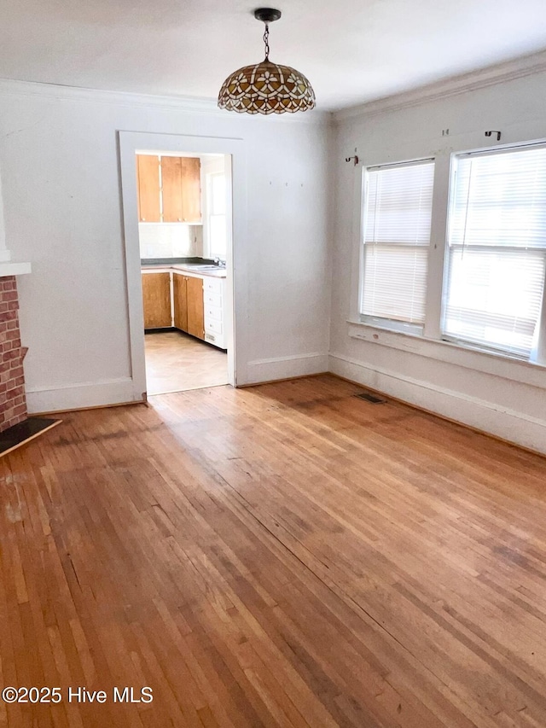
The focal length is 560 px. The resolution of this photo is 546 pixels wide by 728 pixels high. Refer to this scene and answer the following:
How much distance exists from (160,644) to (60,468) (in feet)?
6.17

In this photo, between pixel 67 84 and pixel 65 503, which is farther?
pixel 67 84

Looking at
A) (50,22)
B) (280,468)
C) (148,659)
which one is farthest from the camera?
(280,468)

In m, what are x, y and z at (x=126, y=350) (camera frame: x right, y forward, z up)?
(-1.29, 4.93, 0.12)

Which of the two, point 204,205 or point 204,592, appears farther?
point 204,205

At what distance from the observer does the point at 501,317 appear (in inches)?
161

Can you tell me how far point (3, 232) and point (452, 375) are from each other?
3.69 m

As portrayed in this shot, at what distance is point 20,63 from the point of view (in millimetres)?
3697

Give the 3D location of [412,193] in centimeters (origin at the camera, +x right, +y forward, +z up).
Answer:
(118, 473, 144)

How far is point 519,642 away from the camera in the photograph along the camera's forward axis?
2154mm

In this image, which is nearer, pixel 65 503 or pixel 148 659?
pixel 148 659

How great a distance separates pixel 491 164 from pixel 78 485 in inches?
140

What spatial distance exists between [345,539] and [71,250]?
321 cm

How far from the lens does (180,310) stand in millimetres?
7996

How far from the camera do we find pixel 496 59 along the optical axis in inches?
143

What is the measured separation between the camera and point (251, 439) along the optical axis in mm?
4195

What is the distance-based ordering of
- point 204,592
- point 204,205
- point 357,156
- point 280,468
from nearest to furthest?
point 204,592 < point 280,468 < point 357,156 < point 204,205

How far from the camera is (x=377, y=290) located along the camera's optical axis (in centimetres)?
529

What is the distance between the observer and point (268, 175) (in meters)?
5.30

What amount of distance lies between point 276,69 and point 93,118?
2378 mm

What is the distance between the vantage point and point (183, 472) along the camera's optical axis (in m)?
3.63

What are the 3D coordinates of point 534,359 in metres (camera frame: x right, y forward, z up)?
(1.80, 3.84, 0.03)

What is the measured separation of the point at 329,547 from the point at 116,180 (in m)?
3.44
